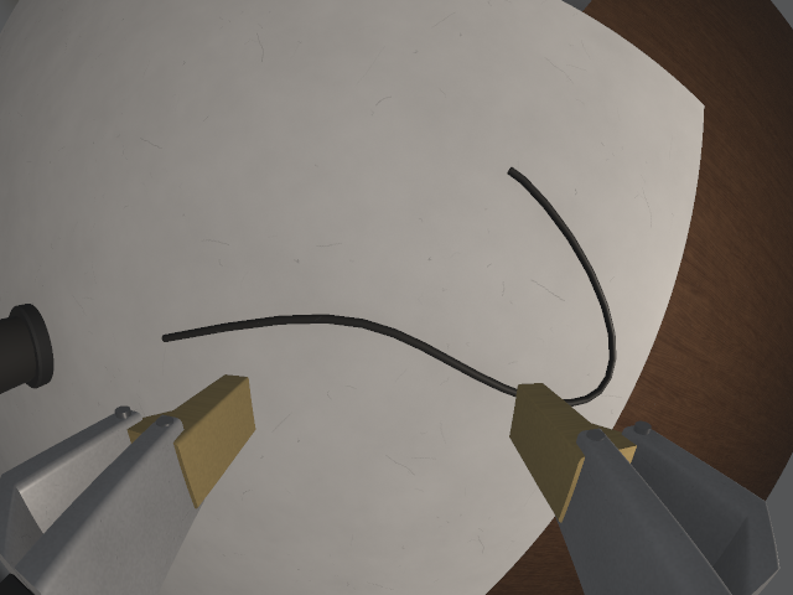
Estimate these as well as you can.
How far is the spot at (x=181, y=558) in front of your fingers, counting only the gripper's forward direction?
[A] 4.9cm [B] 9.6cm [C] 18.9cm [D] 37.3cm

B

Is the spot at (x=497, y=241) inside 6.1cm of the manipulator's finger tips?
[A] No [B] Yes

A

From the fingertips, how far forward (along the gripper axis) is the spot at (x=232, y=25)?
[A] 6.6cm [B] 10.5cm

B

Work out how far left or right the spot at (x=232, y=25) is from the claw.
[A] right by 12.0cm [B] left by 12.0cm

B

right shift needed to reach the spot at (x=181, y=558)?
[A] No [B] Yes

A

